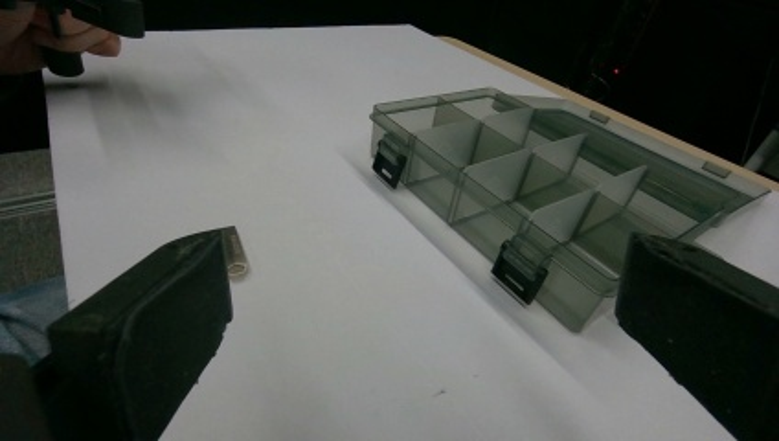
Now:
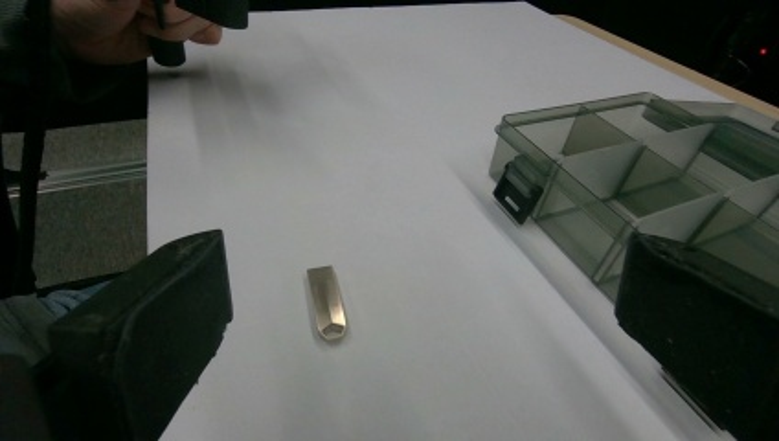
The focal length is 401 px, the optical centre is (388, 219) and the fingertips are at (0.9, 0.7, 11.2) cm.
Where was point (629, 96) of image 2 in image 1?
[477, 90]
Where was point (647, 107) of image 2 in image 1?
[494, 100]
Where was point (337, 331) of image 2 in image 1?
[239, 270]
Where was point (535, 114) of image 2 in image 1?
[401, 104]
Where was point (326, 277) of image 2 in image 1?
[230, 233]
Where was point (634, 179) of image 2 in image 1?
[480, 150]
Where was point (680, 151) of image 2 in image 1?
[514, 129]
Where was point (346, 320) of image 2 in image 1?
[247, 263]
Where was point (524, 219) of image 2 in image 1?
[396, 184]
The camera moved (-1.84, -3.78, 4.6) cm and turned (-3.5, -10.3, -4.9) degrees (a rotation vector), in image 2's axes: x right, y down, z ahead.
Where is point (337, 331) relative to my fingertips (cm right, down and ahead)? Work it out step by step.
Same point in image 1: (239, 270)
Lens distortion: small
With the camera's turn undone = (239, 270) rotated by (3.5, 10.3, 4.9) degrees = (315, 234)
Parallax in y = 234 - 331 = -97 px
Pixels from centre = 234 - 219 = 15 px
Depth = (focal length · move down - pixels from centre · move ahead) / parallax = (401 · (-3.78) - 15 · 4.6) / (-97) = (-1515.78 - 69) / (-97) = -1584.78 / (-97) = 16.3 cm
Right of the camera = (x - centre x) · depth / focal length = (337 - 388) · 16.3 / 401 = -2.1 cm
Down from the camera = (y - centre y) · depth / focal length = (331 - 219) · 16.3 / 401 = 4.6 cm
Offset = (right, down, depth) - fingertips = (-2.1, 4.6, 16.3) - (0.9, 0.7, 11.2) = (-3.0, 3.9, 5.1) cm
Between the fingers? no
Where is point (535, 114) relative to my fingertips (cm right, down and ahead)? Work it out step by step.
Same point in image 1: (401, 104)
Lens distortion: small
With the camera's turn undone = (401, 104) rotated by (3.5, 10.3, 4.9) degrees = (487, 78)
Parallax in x = 487 - 535 = -48 px
Pixels from centre = 487 - 388 = 99 px
Depth = (focal length · move right - pixels from centre · move ahead) / parallax = (401 · (-1.84) - 99 · 4.6) / (-48) = (-737.84 - 455.4) / (-48) = -1193.24 / (-48) = 24.9 cm
Right of the camera = (x - centre x) · depth / focal length = (535 - 388) · 24.9 / 401 = 9.1 cm
Down from the camera = (y - centre y) · depth / focal length = (114 - 219) · 24.9 / 401 = -6.5 cm
Offset = (right, down, depth) - fingertips = (9.1, -6.5, 24.9) - (0.9, 0.7, 11.2) = (8.2, -7.2, 13.7) cm
Between the fingers? no
